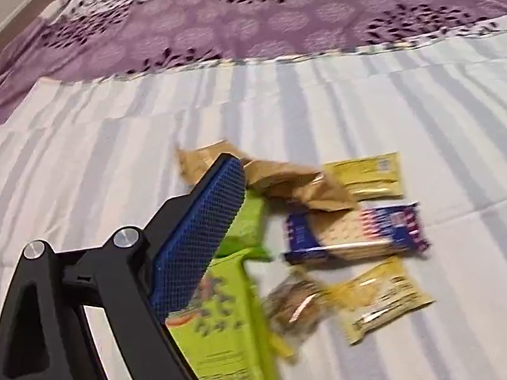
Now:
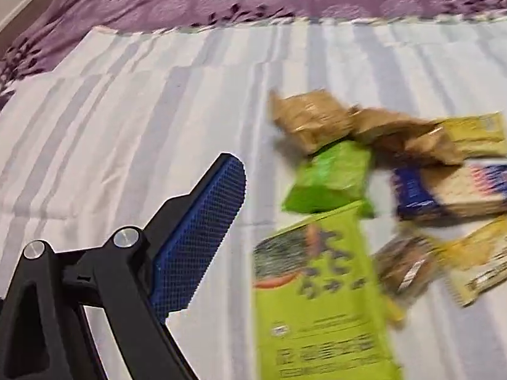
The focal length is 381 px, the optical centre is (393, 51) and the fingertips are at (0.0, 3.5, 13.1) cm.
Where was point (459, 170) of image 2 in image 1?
[348, 215]
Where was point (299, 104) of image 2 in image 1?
[198, 158]
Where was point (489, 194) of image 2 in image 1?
[375, 238]
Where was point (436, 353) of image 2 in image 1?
out of view
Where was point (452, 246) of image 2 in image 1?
[338, 288]
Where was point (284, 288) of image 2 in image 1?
[185, 326]
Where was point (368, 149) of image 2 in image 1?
[261, 197]
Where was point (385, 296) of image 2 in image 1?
[274, 334]
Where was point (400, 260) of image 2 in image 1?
[286, 302]
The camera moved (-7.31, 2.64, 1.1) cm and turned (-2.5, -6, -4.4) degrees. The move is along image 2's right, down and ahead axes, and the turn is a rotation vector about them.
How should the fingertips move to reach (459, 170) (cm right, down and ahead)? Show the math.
In image 1: (348, 215)
Lens distortion: too large to triangulate
Depth by eye ≈ 30.5 cm
Right of the camera ≈ 5.6 cm
Down from the camera ≈ 10.0 cm
Offset = (right, down, depth) - fingertips = (5.6, 10.0, 30.5) - (0.0, 3.5, 13.1) = (5.6, 6.5, 17.4) cm
Is that point where the fingertips would close? no
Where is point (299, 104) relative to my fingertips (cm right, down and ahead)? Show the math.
In image 1: (198, 158)
Lens distortion: too large to triangulate
Depth by eye ≈ 32.3 cm
Right of the camera ≈ -8.2 cm
Down from the camera ≈ 4.6 cm
Offset = (right, down, depth) - fingertips = (-8.2, 4.6, 32.3) - (0.0, 3.5, 13.1) = (-8.2, 1.1, 19.2) cm
Is that point where the fingertips would close? no
